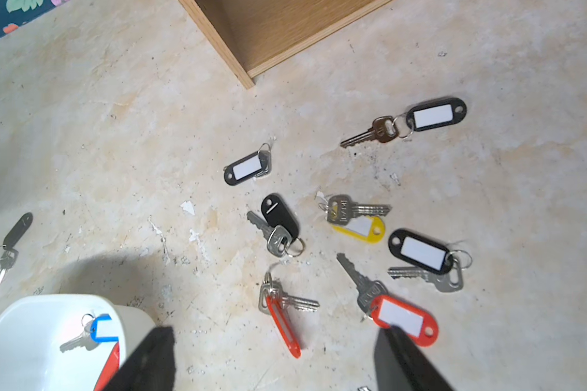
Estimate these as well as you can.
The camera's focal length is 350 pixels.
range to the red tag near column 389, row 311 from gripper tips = 21 cm
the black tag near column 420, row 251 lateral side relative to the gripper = right
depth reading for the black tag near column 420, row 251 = 27 cm
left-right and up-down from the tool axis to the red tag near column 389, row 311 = right 9 cm / down 14 cm
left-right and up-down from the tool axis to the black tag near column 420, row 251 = right 12 cm / down 10 cm
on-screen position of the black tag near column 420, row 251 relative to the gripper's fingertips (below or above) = above
